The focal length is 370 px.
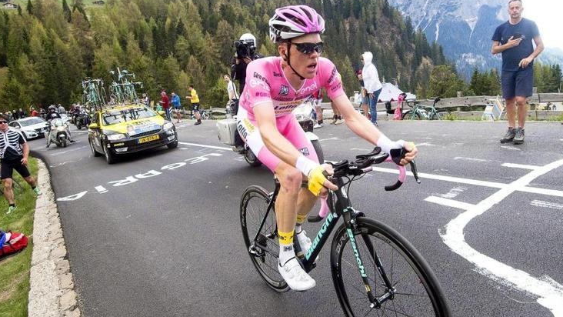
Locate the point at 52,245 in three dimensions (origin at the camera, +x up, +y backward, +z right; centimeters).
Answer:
(-126, -543, -332)

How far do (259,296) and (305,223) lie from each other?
60.4 inches

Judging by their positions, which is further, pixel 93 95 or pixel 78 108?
pixel 78 108

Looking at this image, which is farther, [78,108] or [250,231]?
[78,108]

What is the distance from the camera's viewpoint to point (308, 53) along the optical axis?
8.93 ft

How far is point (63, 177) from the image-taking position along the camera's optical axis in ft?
37.8

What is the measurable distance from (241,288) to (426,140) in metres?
6.62

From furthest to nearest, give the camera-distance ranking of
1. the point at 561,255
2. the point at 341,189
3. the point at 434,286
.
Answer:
the point at 561,255, the point at 341,189, the point at 434,286

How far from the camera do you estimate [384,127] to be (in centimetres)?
1195

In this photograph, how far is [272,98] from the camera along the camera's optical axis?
307cm

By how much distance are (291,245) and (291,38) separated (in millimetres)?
1555

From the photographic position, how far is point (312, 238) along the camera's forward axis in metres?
4.26

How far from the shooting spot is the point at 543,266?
2.93 m

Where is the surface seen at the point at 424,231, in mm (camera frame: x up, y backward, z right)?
(-772, -3901, 1510)

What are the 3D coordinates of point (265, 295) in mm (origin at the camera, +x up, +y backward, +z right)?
(-1229, -3338, -140)

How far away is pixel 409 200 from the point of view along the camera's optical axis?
16.1ft

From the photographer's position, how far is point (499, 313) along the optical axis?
251 cm

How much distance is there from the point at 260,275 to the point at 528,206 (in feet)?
9.85

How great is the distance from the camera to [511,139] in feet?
23.3

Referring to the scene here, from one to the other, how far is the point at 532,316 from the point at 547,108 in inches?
935

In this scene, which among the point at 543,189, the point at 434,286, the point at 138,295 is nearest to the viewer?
the point at 434,286

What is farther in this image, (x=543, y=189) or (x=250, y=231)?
(x=543, y=189)

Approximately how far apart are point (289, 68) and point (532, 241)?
8.77ft
